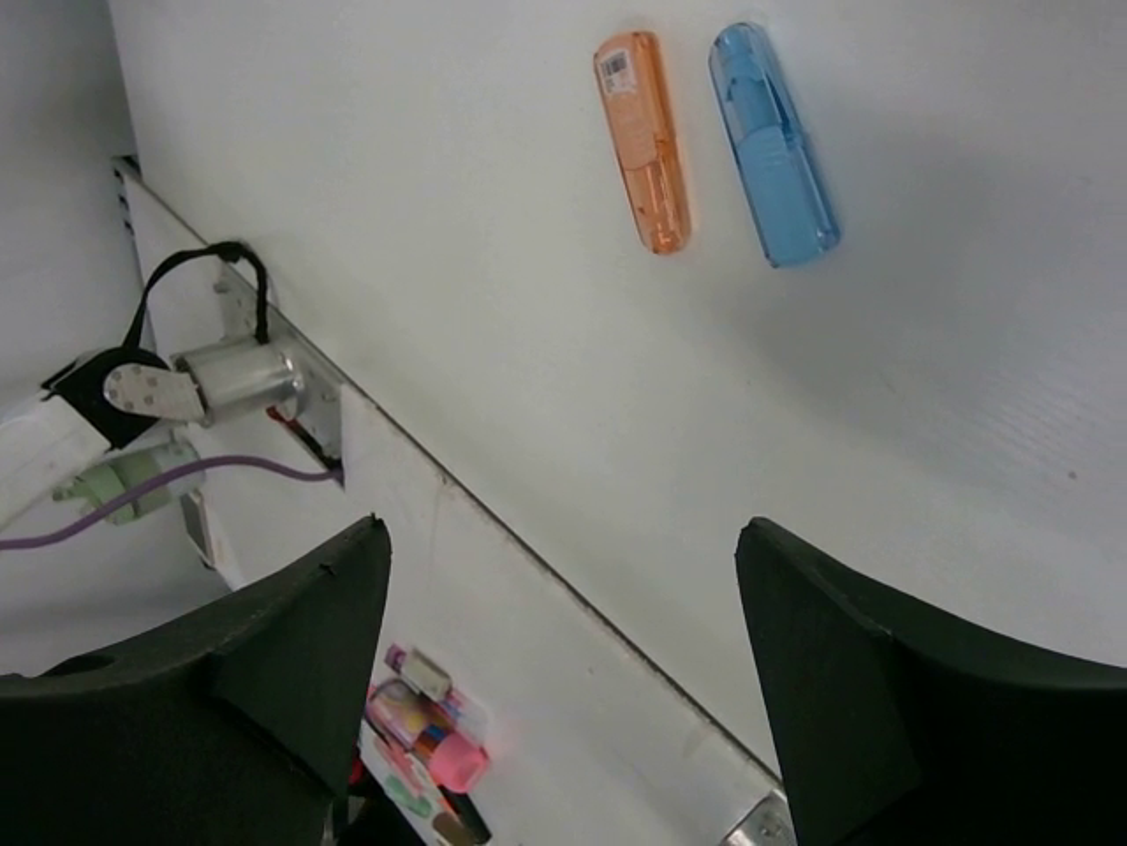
(1) Which direction, right or left, would you tug the blue highlighter at [784, 189] to get it farther from the middle of the image?
Solution: right
(2) If the photo is rotated 90 degrees clockwise, which ends up farther right: the blue highlighter at [784, 189] or the orange highlighter at [627, 62]?
Solution: the orange highlighter
